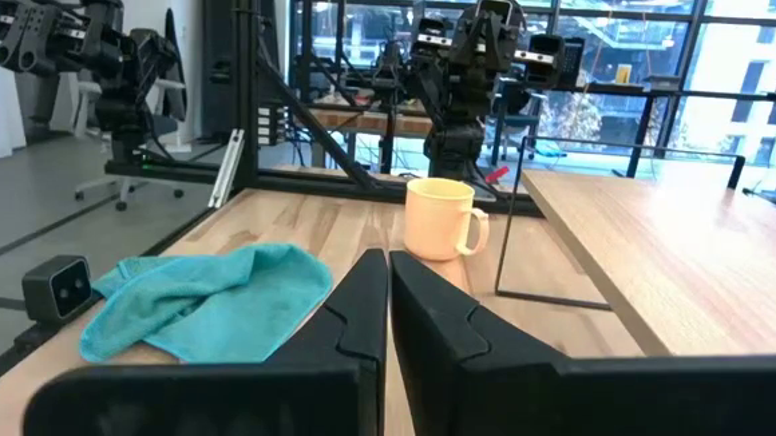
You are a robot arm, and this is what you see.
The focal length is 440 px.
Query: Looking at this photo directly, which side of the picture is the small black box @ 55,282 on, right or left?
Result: left
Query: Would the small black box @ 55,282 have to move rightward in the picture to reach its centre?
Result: yes
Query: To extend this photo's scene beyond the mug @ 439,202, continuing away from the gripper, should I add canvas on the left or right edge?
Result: right
